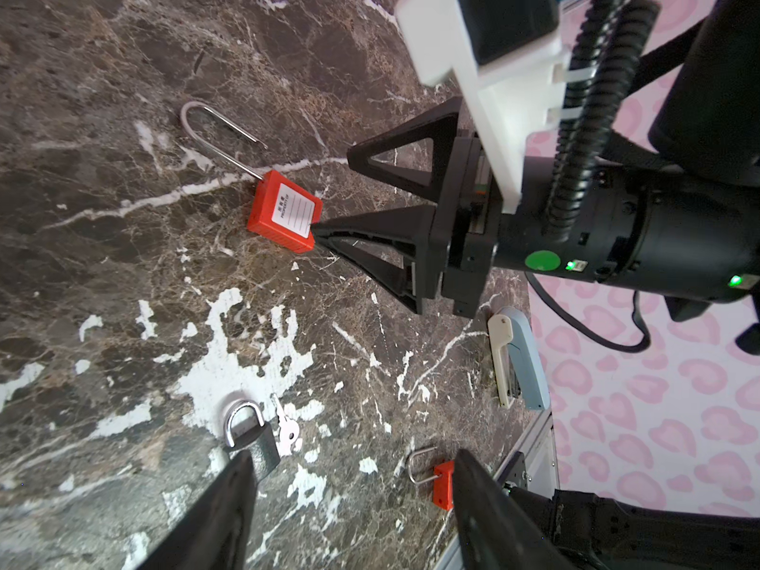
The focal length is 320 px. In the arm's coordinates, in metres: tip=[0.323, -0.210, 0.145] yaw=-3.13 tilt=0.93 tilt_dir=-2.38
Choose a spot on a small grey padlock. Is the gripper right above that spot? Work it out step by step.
Small grey padlock: at (257, 440)
Where the gripper would land: (184, 396)
Gap right in the image ≈ 0.043 m
Gap up in the image ≈ -0.030 m
Image right, in the arm's axes = (cos(yaw), sin(yaw)) = (cos(-3.13), sin(-3.13)) = (-1.000, -0.012)
Image up, in the arm's axes = (-sin(yaw), cos(yaw)) = (0.012, -1.000)
Move = gap right * image right + gap up * image up = 0.043 * (-1.000, -0.012) + (-0.030) * (0.012, -1.000) = (-0.043, 0.029) m
New position = tip + move = (0.323, -0.210) + (-0.043, 0.029) = (0.280, -0.181) m
Distance to move = sqrt((-0.043)^2 + 0.029^2) = 0.052 m
Lined up (within 0.02 m)? 0.052 >= 0.02, so no
